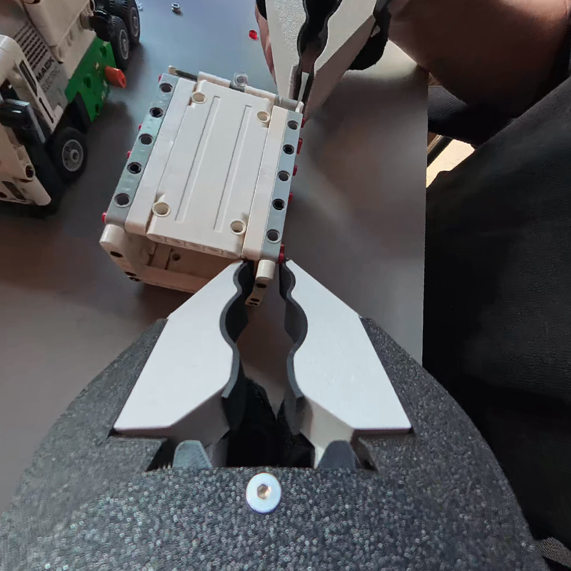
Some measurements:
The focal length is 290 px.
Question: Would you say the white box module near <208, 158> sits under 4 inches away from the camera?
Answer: no

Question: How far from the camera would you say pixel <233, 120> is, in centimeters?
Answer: 13.6 centimeters

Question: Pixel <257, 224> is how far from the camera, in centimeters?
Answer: 12.1 centimeters

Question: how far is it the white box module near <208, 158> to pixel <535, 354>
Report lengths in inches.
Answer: 9.8 inches

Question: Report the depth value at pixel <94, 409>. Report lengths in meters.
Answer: 0.064 meters

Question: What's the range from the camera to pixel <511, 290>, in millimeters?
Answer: 235 millimeters

